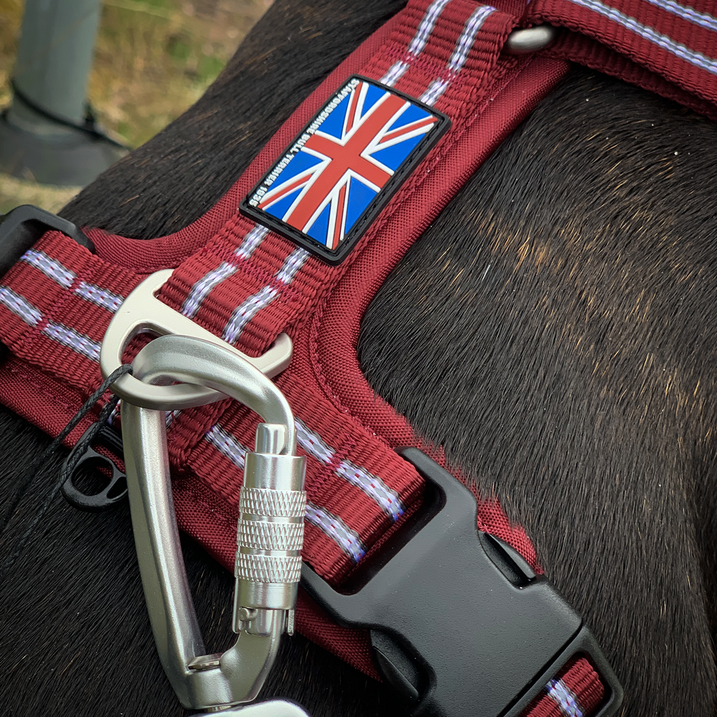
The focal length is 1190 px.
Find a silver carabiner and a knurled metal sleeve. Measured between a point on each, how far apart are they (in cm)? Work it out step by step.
Silver carabiner: at (254, 530), depth ~ 31.3 cm
Knurled metal sleeve: at (268, 567), depth ~ 31.1 cm
Difference across the image ~ 1.0 cm
Depth difference = 31.3 - 31.1 = 0.2 cm
Distance = sqrt(difference across the image**2 + depth difference**2) = sqrt(1.0**2 + 0.2**2) = 1.0 cm
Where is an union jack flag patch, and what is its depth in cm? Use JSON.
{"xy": [344, 168], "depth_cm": 36.3}
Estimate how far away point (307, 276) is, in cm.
35.3
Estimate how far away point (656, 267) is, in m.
0.373
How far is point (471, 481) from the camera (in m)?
0.345
